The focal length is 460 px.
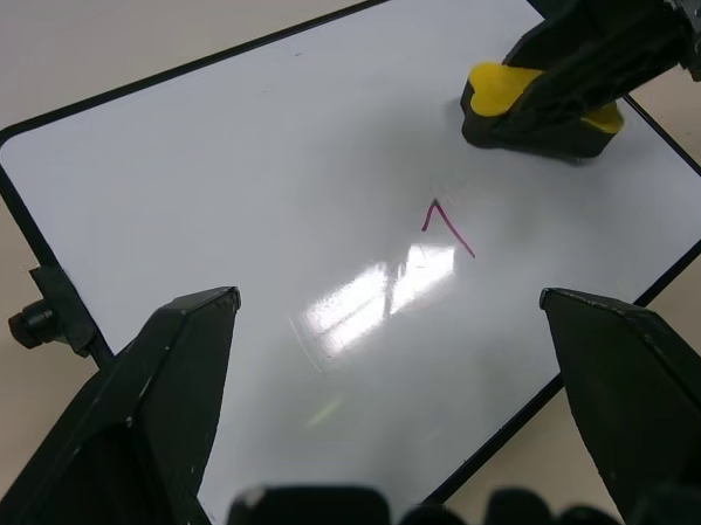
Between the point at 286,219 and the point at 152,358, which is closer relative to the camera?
the point at 152,358

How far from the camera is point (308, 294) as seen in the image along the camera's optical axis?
0.564ft

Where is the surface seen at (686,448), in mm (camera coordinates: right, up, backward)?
(47, -26, -62)

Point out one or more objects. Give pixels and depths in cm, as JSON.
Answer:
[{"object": "knob", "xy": [34, 324], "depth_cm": 15.1}]

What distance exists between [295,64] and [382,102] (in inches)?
1.75

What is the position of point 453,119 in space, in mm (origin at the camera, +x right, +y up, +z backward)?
(50, 69, -222)

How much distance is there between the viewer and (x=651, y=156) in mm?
240

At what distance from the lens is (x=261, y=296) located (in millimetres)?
168

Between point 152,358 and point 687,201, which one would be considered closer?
point 152,358

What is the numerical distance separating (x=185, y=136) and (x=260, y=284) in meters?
0.073

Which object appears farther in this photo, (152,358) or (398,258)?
(398,258)

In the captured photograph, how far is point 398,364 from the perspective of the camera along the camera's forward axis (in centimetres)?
16.7

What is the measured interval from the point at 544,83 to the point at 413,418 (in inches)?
5.32

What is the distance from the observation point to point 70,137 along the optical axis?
180 mm

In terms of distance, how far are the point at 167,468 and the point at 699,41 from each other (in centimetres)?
19.9

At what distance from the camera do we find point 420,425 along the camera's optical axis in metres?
0.159

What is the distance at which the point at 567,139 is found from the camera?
21.5cm

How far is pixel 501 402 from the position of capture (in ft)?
0.544
